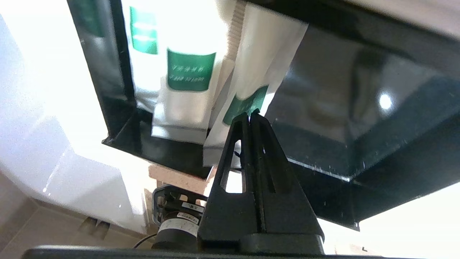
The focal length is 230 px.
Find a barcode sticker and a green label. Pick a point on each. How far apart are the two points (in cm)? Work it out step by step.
Barcode sticker: pixel (197, 208), depth ≈ 42.6 cm
Green label: pixel (189, 67), depth ≈ 12.8 cm
Gap across the image ≈ 17.9 cm
Depth gap = 42.6 - 12.8 = 29.8 cm
Total distance = √(gap across the image² + depth gap²) = √(17.9² + 29.8²) = 34.8 cm
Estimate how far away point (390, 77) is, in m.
0.135
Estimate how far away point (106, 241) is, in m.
1.445
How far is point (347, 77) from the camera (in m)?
0.142
